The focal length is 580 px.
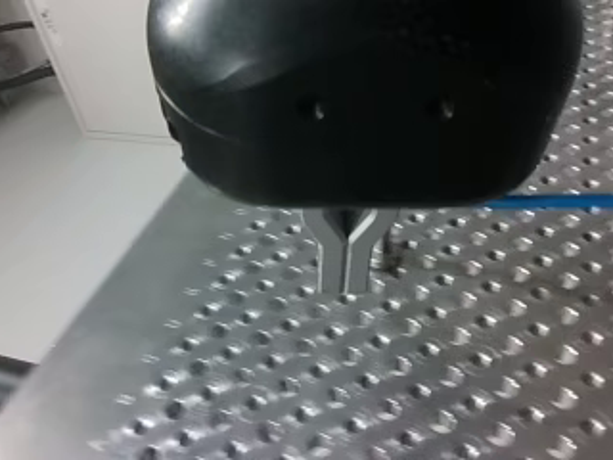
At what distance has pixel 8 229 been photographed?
4.924 ft

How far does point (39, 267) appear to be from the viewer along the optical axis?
1378 millimetres

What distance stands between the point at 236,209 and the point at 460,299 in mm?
131

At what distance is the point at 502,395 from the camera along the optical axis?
0.709 ft

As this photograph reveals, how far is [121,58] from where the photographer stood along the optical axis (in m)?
1.526

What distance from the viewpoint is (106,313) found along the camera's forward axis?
27.1cm

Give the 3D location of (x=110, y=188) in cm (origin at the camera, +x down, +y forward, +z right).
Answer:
(-11.1, 156.6, -52.9)

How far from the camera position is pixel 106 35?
148.9 centimetres

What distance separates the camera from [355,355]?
0.239 metres

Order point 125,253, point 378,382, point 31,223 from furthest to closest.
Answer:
1. point 31,223
2. point 125,253
3. point 378,382

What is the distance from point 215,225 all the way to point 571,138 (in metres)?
0.203

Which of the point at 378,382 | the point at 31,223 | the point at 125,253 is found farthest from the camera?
the point at 31,223

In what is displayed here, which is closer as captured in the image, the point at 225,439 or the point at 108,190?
the point at 225,439

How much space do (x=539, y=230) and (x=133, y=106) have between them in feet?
4.955

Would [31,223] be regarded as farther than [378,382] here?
Yes

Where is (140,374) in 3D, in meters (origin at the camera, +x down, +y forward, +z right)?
(0.061, 0.242, -0.069)

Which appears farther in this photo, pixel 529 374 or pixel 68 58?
pixel 68 58

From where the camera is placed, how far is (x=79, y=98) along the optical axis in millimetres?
1671

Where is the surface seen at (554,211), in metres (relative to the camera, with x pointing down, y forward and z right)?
(-0.009, 0.288, 0.121)

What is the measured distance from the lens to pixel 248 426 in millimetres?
218

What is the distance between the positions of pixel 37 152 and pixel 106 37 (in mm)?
474

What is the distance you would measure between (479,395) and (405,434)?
0.032 meters

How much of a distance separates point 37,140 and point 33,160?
0.352 feet
